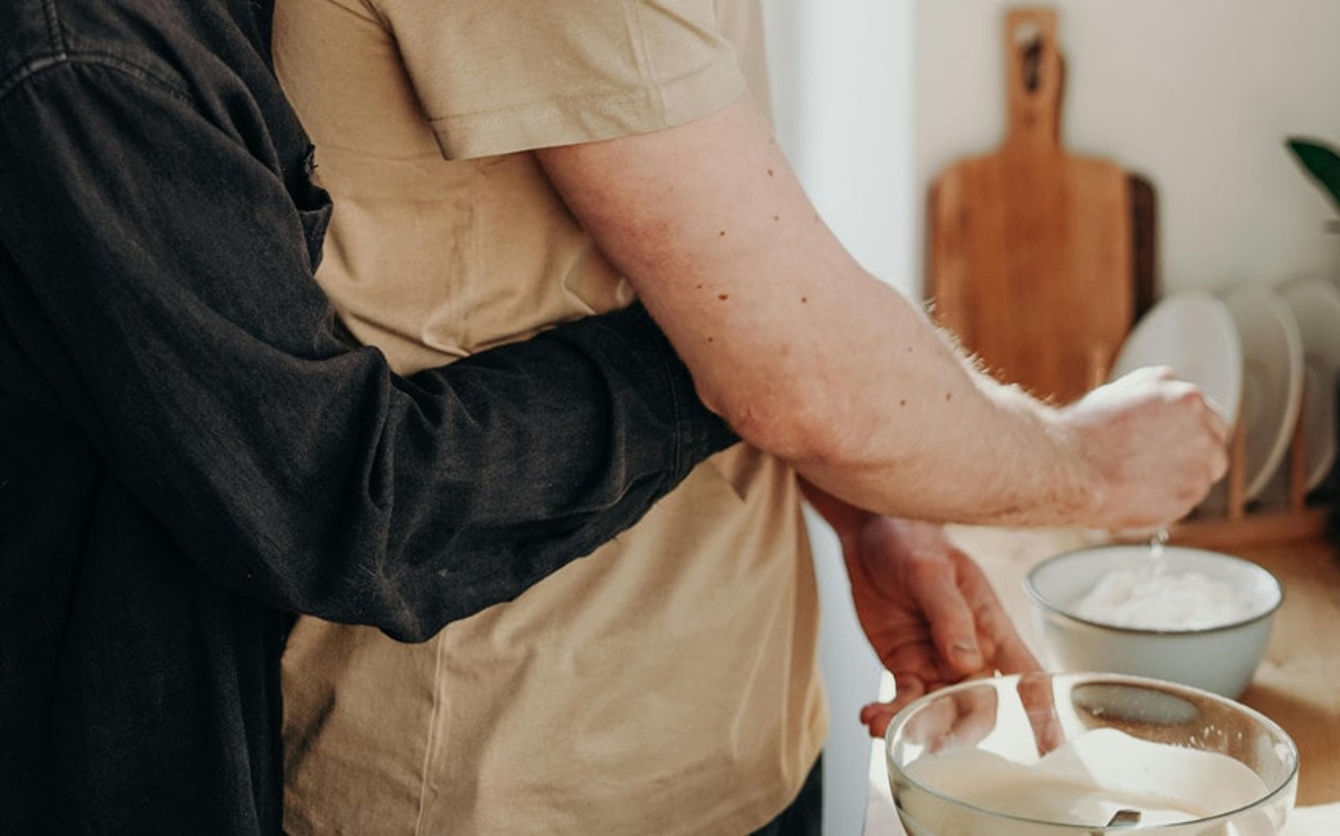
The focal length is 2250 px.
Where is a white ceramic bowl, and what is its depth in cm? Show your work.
Location: (1161, 633)
Edge pixels: (1028, 595), (1268, 627)
Size in pixels = sqrt((1268 - 1028)^2 + (627 - 595)^2) = 242 px
Physical size ≈ 14.6 cm
Depth = focal length * physical size / size in pixels = 2250 * 14.6 / 242 = 135.7 cm
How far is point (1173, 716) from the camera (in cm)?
105.3
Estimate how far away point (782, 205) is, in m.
1.018
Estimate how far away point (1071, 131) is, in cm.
223.8
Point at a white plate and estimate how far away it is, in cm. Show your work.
Location: (1266, 380)
Edge pixels: (1260, 494), (1265, 287)
Size in pixels = sqrt((1265 - 1260)^2 + (494 - 287)^2) = 207 px
Physical size ≈ 18.9 cm
Depth = focal length * physical size / size in pixels = 2250 * 18.9 / 207 = 205.4 cm
